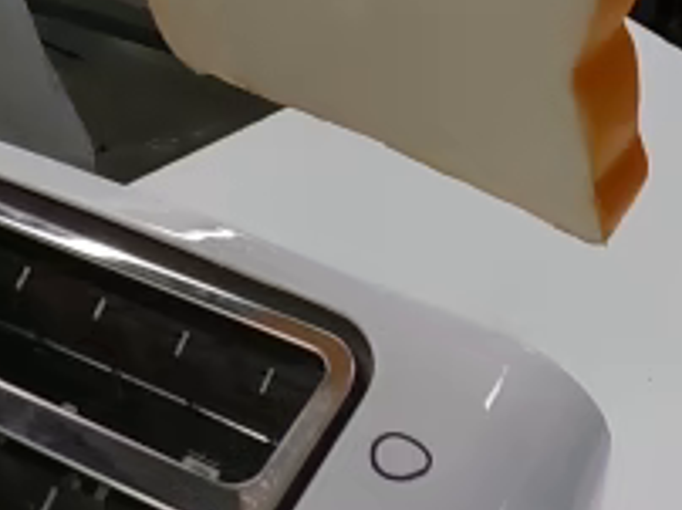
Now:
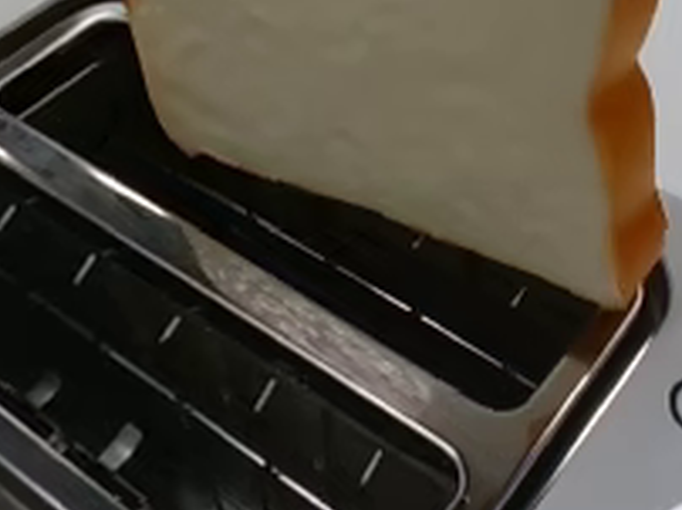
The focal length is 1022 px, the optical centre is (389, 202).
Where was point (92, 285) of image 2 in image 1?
out of view
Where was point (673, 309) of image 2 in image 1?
[374, 381]
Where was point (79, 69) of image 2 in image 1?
out of view
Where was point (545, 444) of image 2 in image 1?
[276, 504]
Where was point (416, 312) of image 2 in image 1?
[193, 405]
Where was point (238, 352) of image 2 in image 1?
[23, 468]
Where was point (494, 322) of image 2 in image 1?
[255, 406]
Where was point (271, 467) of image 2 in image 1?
out of view
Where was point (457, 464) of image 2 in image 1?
out of view
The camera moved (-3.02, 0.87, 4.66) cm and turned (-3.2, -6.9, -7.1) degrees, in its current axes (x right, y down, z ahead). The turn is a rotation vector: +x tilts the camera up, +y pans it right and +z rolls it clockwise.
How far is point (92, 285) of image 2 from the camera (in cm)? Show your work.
In image 1: out of view, so can't triangulate
Estimated depth ≈ 21.1 cm
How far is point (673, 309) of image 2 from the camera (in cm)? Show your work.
In image 1: (374, 381)
Lens distortion: small
With the camera's turn undone = (374, 381) rotated by (3.2, 6.9, 7.1) degrees = (478, 328)
Shift in x = 478 - 673 = -195 px
Pixels from centre = 478 - 389 = 89 px
Depth = (focal length × move right - pixels from centre × move ahead) / shift = (1022 × (-3.02) - 89 × 4.66) / (-195) = (-3086.44 - 414.74) / (-195) = -3501.18 / (-195) = 18.0 cm
